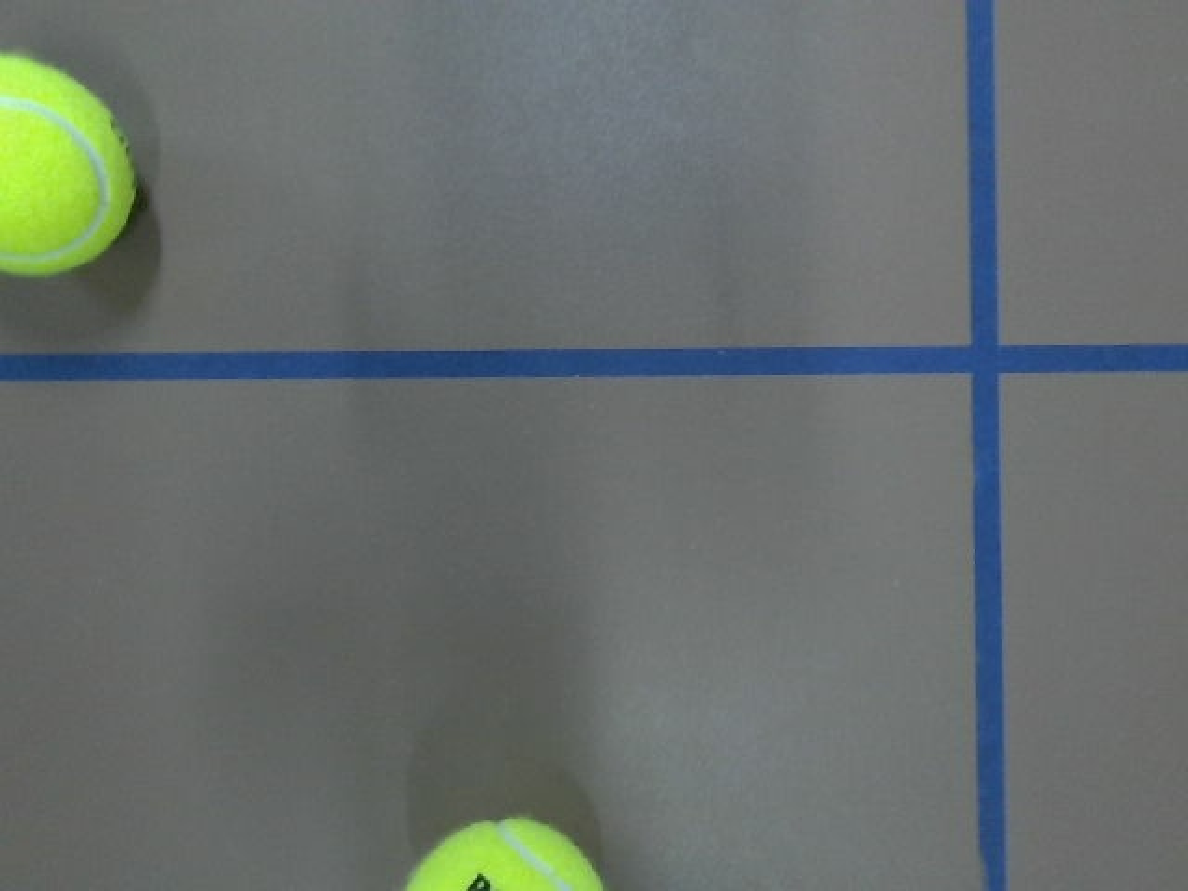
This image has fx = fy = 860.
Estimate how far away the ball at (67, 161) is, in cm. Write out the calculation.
Actual size ≈ 6.1 cm
Opposite edges: (67, 75), (67, 270)
Size in the image = 270 - 75 = 195 px
Depth = focal length · actual size / size in the image = 860 · 6.1 / 195 = 26.9 cm
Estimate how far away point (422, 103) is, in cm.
31.6
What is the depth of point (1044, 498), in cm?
31.3
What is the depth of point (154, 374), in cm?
31.6
